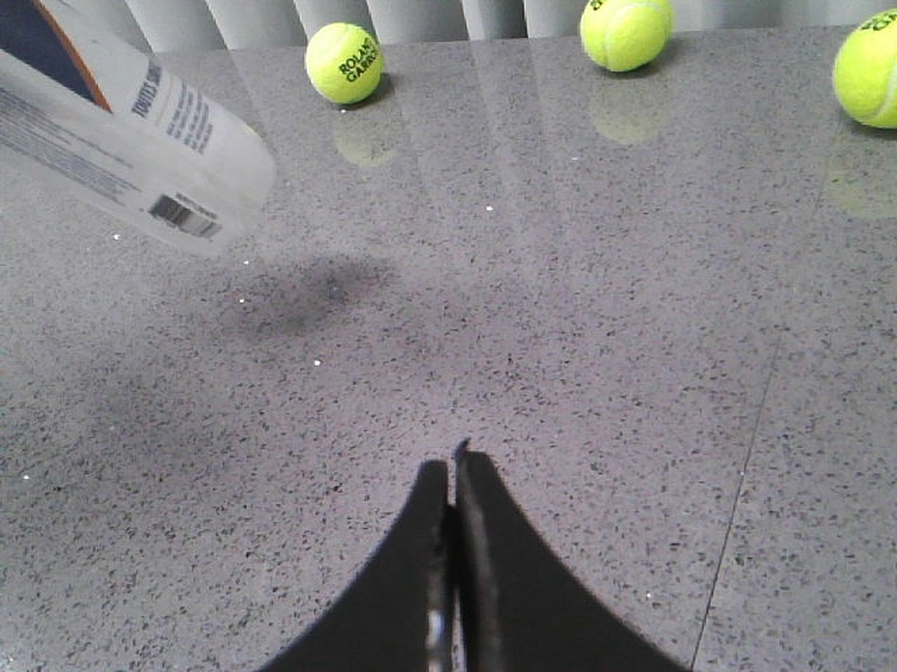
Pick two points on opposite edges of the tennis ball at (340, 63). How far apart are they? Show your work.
Real size ≈ 6.5 cm
Edge pixels: (306, 63), (381, 63)
Size in the image = 381 − 306 = 75 px
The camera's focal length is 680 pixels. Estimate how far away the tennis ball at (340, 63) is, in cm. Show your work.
Distance = focal length × real size ÷ size in the image = 680 × 6.5 ÷ 75 = 58.9 cm
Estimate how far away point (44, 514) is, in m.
0.344
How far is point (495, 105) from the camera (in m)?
0.546
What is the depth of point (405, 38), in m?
0.708
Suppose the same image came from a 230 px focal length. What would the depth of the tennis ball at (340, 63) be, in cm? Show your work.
Distance = focal length × real size ÷ size in the image = 230 × 6.5 ÷ 75 = 19.9 cm
